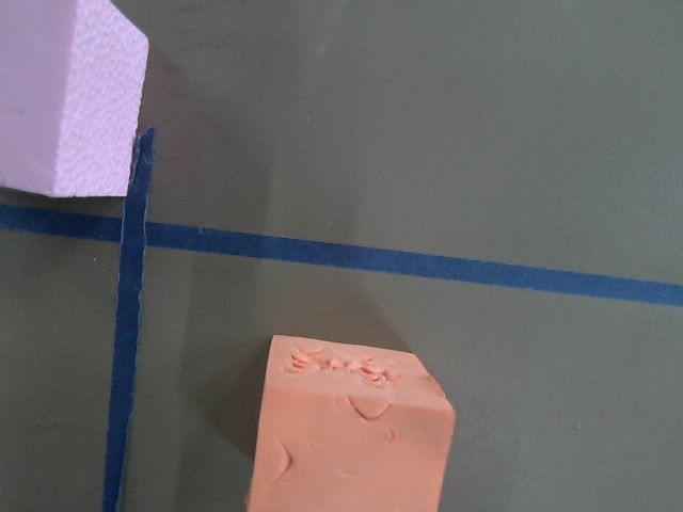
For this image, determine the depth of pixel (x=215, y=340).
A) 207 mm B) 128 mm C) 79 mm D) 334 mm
A
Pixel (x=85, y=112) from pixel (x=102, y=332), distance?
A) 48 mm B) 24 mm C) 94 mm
C
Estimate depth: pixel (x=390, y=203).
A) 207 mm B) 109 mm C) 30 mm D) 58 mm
A
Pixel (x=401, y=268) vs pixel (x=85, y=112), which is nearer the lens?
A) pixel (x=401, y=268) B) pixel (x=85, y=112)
B
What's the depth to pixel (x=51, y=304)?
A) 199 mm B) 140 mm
A
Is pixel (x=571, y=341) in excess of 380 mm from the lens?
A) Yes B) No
B
